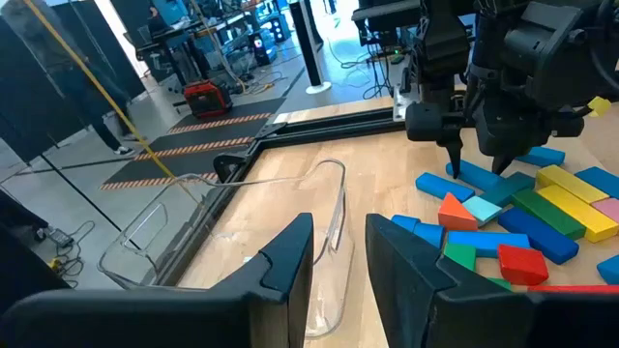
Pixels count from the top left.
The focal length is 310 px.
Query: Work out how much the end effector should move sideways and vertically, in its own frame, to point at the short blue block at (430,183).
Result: Right by 147 mm; down by 94 mm.
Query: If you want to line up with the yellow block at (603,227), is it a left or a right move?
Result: Right.
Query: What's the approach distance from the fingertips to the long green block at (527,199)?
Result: 225 mm.
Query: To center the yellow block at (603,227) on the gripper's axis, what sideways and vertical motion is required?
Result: Right by 266 mm; down by 90 mm.
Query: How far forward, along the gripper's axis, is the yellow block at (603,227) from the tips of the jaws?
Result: 166 mm.
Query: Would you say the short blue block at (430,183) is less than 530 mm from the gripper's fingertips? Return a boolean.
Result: True
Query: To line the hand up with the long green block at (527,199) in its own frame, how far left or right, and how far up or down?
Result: Right by 232 mm; down by 87 mm.
